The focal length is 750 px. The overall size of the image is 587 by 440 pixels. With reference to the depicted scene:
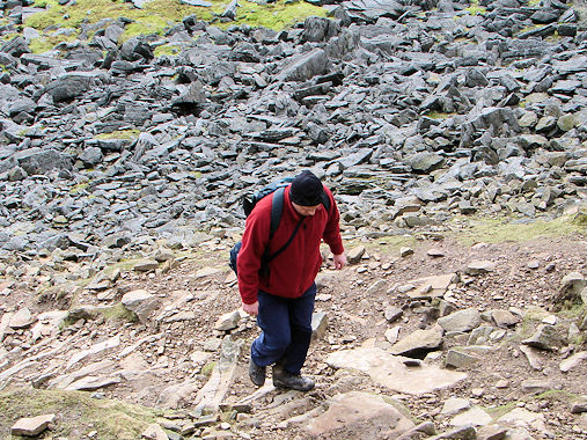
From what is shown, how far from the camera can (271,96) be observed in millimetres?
20585

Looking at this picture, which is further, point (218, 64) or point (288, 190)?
point (218, 64)

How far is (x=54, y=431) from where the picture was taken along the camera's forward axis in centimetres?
630

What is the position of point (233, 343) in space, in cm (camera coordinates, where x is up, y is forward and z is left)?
(-135, 829, 66)

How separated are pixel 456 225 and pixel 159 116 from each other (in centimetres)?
1174

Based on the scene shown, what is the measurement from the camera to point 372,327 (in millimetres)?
8523

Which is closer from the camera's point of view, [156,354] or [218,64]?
[156,354]

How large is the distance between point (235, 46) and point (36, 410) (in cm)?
2100

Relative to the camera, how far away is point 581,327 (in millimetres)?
7486

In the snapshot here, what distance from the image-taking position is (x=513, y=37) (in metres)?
24.9

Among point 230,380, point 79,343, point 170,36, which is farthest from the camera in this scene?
point 170,36

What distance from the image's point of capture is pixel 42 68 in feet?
86.3

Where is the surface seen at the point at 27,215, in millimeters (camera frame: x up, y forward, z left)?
(84, 15505, 5478)

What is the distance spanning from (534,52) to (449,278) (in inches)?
613

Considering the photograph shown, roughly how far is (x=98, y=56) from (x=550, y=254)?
21429mm

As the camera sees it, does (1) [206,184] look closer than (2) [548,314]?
No

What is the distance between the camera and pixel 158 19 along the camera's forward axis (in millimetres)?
31496

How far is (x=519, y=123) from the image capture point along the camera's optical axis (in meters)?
16.0

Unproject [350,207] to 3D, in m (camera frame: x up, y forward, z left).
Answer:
(0.21, 12.72, -0.96)

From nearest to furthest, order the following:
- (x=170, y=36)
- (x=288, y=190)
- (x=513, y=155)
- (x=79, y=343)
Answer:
(x=288, y=190), (x=79, y=343), (x=513, y=155), (x=170, y=36)

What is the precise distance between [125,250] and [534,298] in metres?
6.88

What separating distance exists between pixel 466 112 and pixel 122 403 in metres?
12.9

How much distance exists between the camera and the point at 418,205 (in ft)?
39.9
